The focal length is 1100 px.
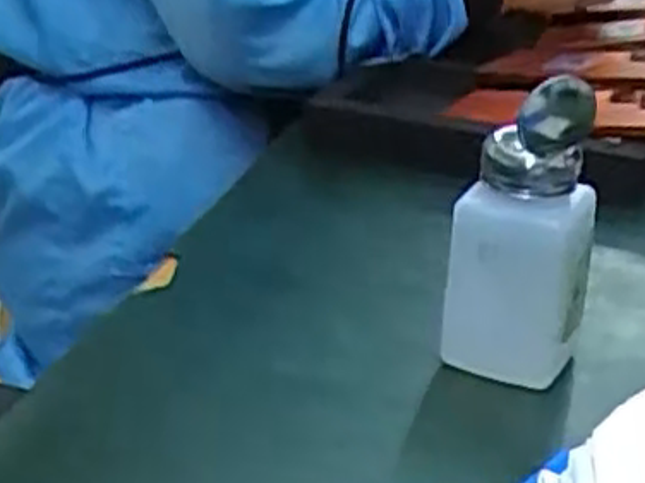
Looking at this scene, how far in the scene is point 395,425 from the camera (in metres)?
0.44

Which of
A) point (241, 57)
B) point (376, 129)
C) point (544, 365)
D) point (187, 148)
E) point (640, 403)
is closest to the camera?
point (640, 403)

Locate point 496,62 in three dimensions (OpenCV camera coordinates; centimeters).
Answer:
(13.7, -14.1, 86.1)

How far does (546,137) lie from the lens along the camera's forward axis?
437 mm

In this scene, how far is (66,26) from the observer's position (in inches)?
36.93

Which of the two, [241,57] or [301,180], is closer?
[301,180]

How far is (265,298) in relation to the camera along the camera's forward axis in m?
0.52

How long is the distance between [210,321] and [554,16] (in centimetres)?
53.6

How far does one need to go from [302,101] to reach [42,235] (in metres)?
0.28

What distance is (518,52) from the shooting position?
2.740 ft

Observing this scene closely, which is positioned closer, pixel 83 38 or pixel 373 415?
pixel 373 415

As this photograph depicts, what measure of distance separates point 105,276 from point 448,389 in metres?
0.52

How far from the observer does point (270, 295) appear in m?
0.52

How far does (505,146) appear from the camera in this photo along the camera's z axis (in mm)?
444

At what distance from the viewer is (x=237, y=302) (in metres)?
0.52

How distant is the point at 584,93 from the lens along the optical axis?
43.0 centimetres

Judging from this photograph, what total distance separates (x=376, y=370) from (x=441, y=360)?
0.04m

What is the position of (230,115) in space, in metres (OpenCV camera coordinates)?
(-0.076, -0.105, 0.910)

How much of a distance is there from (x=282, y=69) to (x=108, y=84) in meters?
0.19

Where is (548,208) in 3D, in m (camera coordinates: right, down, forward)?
(0.089, -0.013, 0.435)

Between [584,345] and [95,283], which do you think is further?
[95,283]

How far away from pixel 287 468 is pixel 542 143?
161 mm

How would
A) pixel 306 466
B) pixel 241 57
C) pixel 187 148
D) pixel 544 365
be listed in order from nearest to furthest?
pixel 306 466 < pixel 544 365 < pixel 241 57 < pixel 187 148
